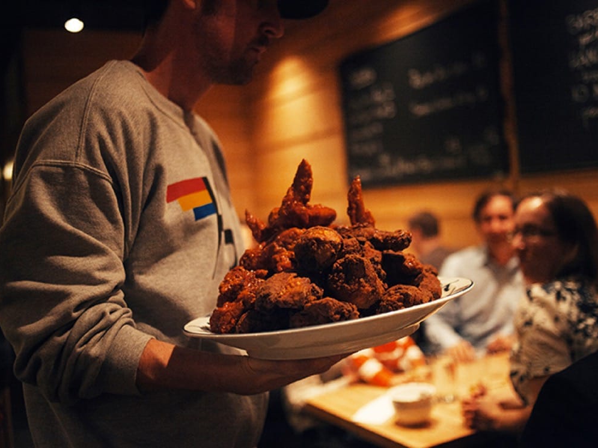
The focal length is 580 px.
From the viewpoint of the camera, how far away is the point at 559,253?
78.6 inches

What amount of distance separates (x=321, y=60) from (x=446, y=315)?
2.46 metres

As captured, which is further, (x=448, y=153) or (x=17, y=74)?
(x=448, y=153)

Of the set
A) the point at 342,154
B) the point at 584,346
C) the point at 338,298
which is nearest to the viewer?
the point at 338,298

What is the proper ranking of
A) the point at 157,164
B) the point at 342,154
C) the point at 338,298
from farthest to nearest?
1. the point at 342,154
2. the point at 157,164
3. the point at 338,298

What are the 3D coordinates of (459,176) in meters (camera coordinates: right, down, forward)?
(0.98, -0.29, 3.58)

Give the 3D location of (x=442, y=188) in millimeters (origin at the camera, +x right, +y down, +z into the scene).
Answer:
(918, -225, 3737)

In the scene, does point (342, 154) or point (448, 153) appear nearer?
point (448, 153)

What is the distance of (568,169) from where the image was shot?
9.27ft

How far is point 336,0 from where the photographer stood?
4.41 m

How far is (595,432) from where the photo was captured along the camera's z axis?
42.3 inches

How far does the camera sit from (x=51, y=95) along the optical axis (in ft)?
2.99

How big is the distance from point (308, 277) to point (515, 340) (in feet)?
4.22

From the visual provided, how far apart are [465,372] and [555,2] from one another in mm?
1840

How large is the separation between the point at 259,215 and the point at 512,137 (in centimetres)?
273

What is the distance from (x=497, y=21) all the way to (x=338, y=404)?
233cm

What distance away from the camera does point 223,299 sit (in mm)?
905

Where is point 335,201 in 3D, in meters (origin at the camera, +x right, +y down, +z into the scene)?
(0.29, -0.18, 4.63)

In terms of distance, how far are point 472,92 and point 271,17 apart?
2551 mm

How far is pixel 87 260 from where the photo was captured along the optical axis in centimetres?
86

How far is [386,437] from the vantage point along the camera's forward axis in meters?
1.68

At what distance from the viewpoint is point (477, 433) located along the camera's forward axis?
169 cm
